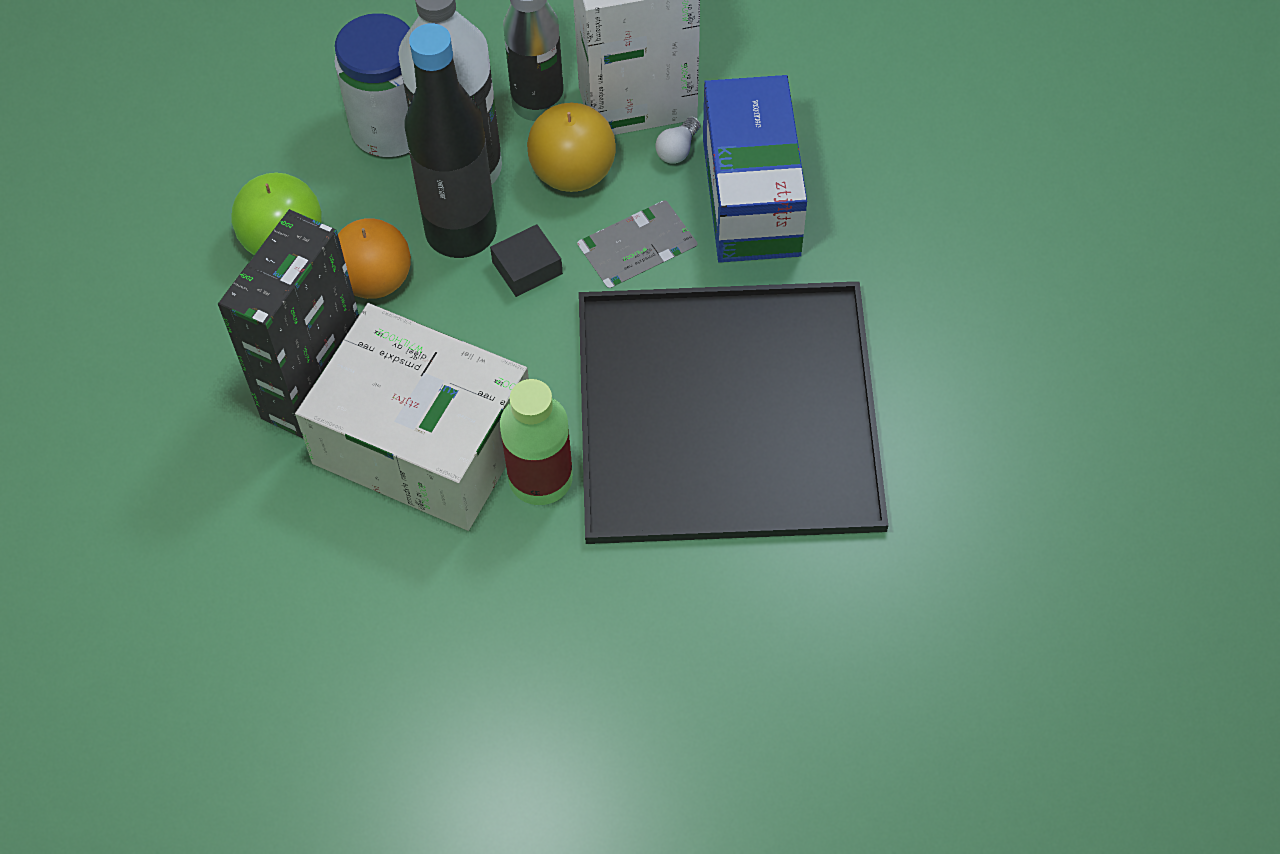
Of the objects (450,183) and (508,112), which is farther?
(508,112)

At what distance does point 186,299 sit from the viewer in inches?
59.13

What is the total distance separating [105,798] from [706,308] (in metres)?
0.590

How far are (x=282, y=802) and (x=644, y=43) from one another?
657mm

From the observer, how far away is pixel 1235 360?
146.1 cm

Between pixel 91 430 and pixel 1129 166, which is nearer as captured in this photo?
pixel 91 430

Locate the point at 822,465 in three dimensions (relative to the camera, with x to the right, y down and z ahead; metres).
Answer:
(0.140, 0.030, 1.415)

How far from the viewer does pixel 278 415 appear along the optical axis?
1420 millimetres

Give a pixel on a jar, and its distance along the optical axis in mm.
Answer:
[373,82], 1486 mm

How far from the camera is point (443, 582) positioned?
1372mm

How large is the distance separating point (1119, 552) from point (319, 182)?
72.0 cm

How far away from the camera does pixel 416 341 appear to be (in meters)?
1.386

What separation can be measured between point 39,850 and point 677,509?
20.23 inches

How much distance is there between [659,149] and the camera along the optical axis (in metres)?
1.548

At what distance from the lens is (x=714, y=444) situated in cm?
142.5

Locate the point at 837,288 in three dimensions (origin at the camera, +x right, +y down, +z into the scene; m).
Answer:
(0.159, -0.112, 1.490)

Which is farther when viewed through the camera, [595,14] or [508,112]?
[508,112]

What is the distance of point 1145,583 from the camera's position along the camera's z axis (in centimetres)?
136.5
